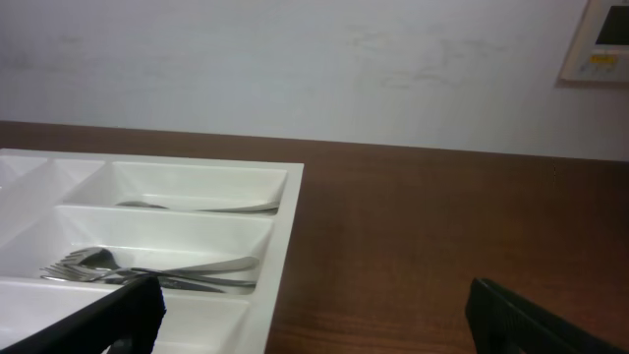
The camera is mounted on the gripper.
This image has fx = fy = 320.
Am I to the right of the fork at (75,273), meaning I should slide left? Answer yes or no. Yes.
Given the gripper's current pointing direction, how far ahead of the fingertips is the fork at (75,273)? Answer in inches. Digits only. 6.5
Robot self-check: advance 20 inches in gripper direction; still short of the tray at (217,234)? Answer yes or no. No.
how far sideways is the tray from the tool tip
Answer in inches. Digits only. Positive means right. -4.0
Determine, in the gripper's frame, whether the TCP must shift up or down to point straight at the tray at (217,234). down
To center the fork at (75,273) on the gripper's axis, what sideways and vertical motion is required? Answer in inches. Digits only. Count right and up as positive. (-9.1, -5.6)
